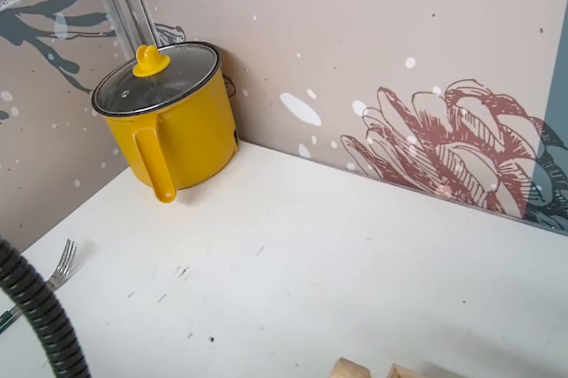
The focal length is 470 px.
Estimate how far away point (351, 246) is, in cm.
48.6
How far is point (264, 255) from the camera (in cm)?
50.9
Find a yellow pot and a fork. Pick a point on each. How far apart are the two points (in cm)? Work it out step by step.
Yellow pot: pixel (163, 104), depth ≈ 53.4 cm
Fork: pixel (61, 271), depth ≈ 56.3 cm
Difference across the image ≈ 22.1 cm
Depth difference = 56.3 - 53.4 = 2.9 cm
Distance = sqrt(difference across the image^2 + depth difference^2) = sqrt(22.1^2 + 2.9^2) = 22.3 cm
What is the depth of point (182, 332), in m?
0.46
